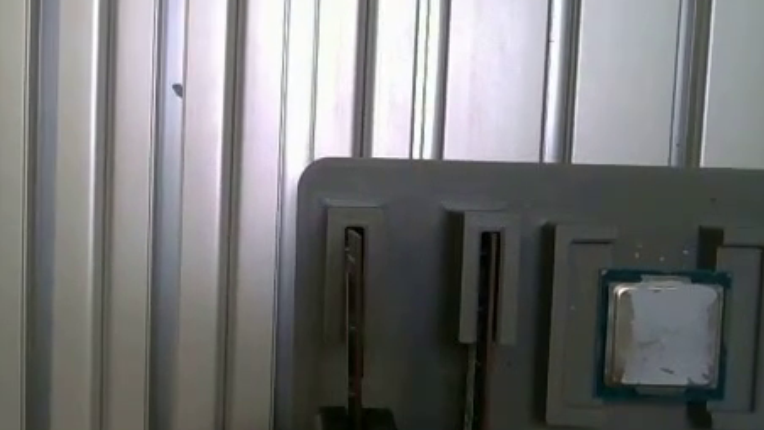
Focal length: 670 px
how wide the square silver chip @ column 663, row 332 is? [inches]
To grasp the square silver chip @ column 663, row 332, the gripper must open about 1.3in.

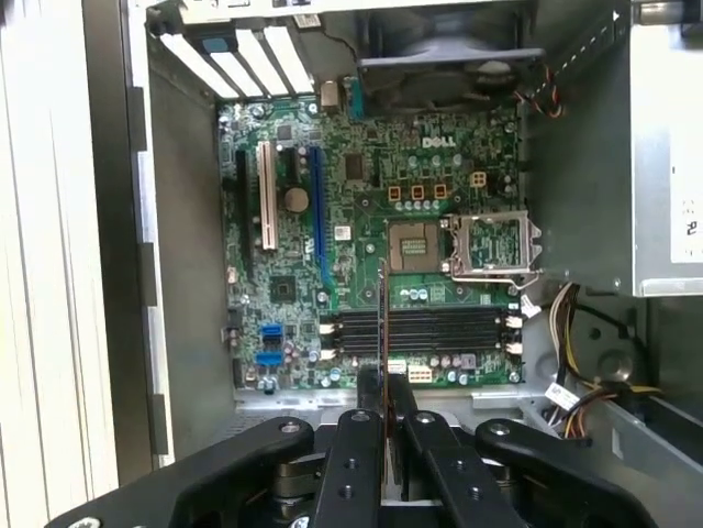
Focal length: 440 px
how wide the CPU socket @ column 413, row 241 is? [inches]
To grasp the CPU socket @ column 413, row 241, the gripper must open about 1.6in.

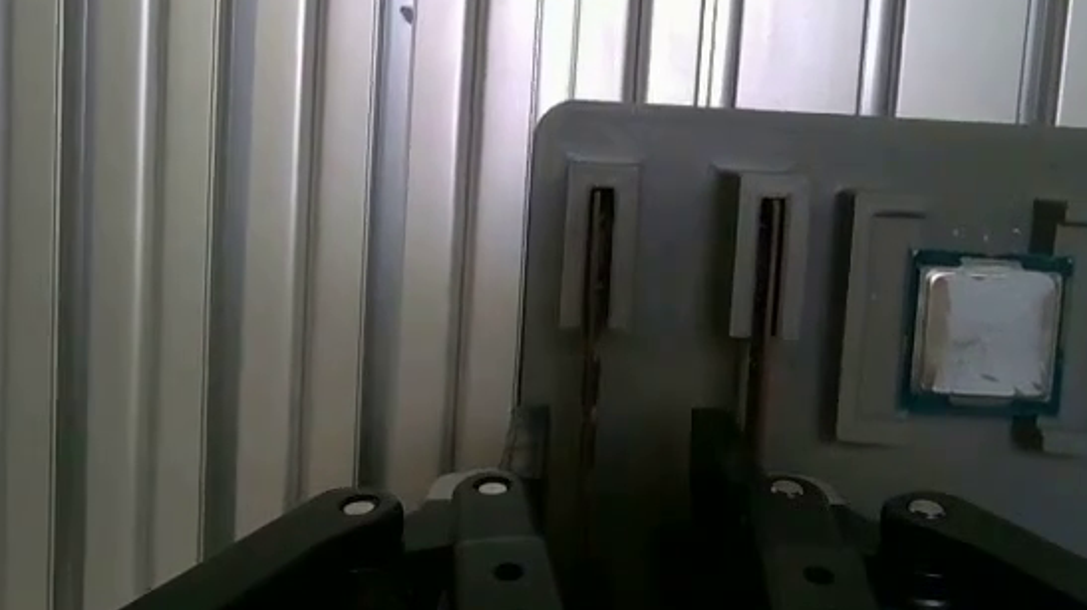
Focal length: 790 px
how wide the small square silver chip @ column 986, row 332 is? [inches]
To grasp the small square silver chip @ column 986, row 332, the gripper must open about 1.3in.

